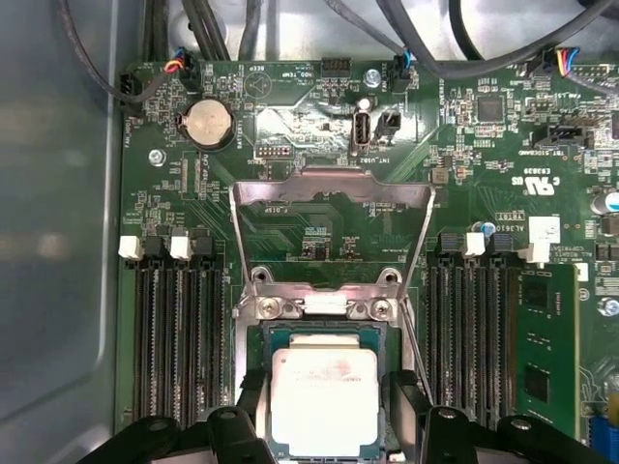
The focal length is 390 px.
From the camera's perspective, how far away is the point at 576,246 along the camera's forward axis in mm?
163

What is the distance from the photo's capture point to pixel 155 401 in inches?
6.37

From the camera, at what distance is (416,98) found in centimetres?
16.8

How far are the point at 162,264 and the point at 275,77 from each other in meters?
0.094

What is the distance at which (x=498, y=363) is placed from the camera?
0.518ft

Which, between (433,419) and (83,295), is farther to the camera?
(83,295)

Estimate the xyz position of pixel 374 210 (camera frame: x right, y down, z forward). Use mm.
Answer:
(29, -11, 166)

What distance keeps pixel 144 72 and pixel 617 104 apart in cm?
20.9

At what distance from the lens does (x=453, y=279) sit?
0.160 metres

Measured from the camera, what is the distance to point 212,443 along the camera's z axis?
0.094 metres

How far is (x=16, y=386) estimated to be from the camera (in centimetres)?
11.4

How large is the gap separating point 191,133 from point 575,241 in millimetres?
171

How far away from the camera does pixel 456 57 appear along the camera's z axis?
0.180m

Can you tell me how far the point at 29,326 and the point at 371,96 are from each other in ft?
0.505

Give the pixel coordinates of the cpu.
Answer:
[323, 405]

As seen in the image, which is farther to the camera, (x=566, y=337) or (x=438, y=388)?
(x=438, y=388)

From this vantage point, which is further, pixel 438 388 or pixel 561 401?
pixel 438 388

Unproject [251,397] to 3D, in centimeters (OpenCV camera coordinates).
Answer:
(-1.8, 5.3, 12.5)
